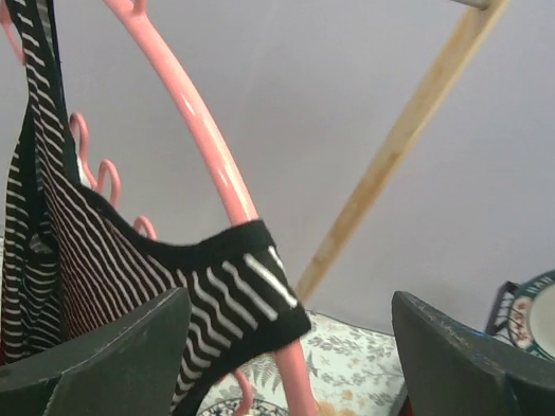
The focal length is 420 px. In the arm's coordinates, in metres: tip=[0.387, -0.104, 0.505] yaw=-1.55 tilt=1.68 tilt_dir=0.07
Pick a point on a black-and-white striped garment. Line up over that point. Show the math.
Black-and-white striped garment: pixel (79, 268)
Spot straight below the gripper: (282, 311)
Gap right in the picture: about -0.101 m
Gap up in the picture: about 0.101 m
Picture right, in the arm's axes = (cos(yaw), sin(yaw)) = (cos(-1.55), sin(-1.55)) = (0.021, -1.000)
Picture up, in the arm's axes = (-sin(yaw), cos(yaw)) = (1.000, 0.021)
Move = gap right * picture right + gap up * picture up = -0.101 * (0.021, -1.000) + 0.101 * (1.000, 0.021) = (0.099, 0.103) m
Target = tip + move = (0.387, -0.104) + (0.099, 0.103) = (0.486, -0.001) m
Length of the move = sqrt(0.099^2 + 0.103^2) = 0.143 m
Lined up to begin with (within 0.02 m)? 0.143 >= 0.02, so no
